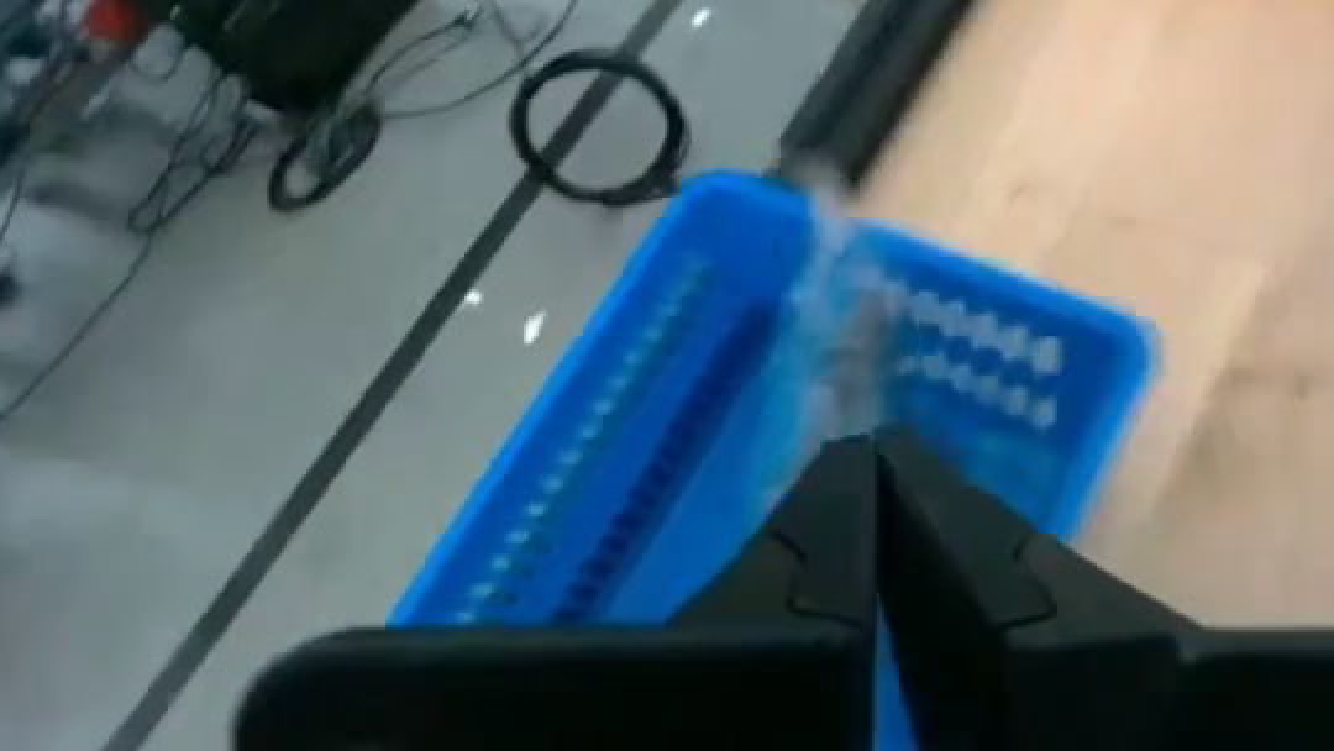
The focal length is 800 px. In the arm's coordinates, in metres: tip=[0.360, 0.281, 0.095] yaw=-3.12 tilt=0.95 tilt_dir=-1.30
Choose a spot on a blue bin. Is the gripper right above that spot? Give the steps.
Blue bin: at (613, 507)
Where the gripper would land: (964, 600)
Gap right in the picture ≈ -0.080 m
Gap up in the picture ≈ 0.022 m
Picture right, in the arm's axes = (cos(yaw), sin(yaw)) = (cos(-3.12), sin(-3.12)) = (-1.000, -0.022)
Picture up, in the arm's axes = (-sin(yaw), cos(yaw)) = (0.022, -1.000)
Move = gap right * picture right + gap up * picture up = -0.080 * (-1.000, -0.022) + 0.022 * (0.022, -1.000) = (0.080, -0.020) m
Target = tip + move = (0.360, 0.281) + (0.080, -0.020) = (0.440, 0.261) m
Length of the move = sqrt(0.080^2 + (-0.020)^2) = 0.082 m
Lined up (within 0.02 m)? 0.082 >= 0.02, so no
